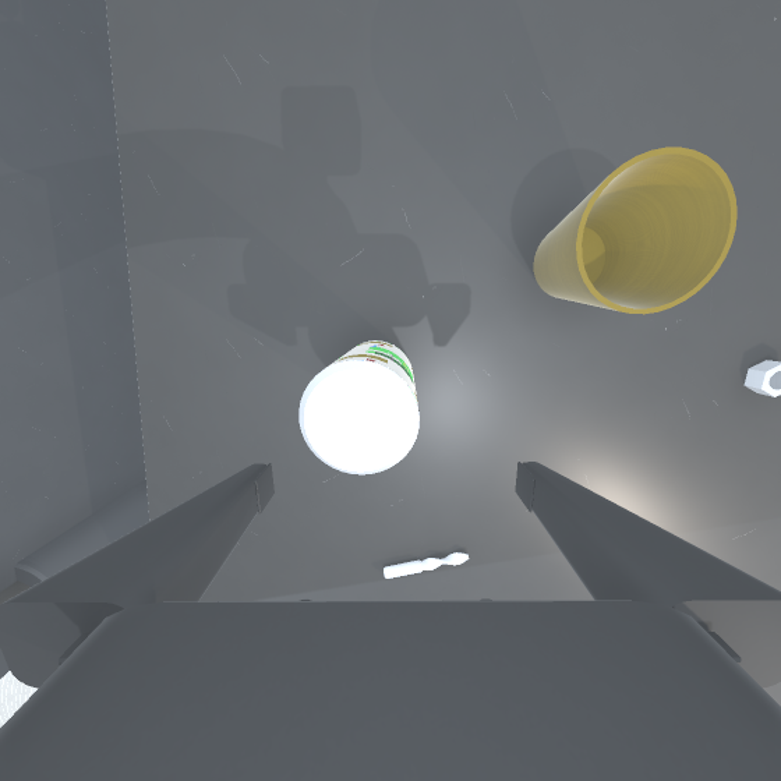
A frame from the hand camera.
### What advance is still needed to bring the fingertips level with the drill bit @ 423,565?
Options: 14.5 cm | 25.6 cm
14.5 cm

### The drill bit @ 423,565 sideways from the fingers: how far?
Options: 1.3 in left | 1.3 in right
1.3 in right

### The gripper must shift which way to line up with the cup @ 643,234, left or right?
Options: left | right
right

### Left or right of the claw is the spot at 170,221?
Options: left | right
left

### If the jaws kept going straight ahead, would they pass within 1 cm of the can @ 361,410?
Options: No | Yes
No

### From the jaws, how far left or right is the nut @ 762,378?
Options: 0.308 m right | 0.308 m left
0.308 m right

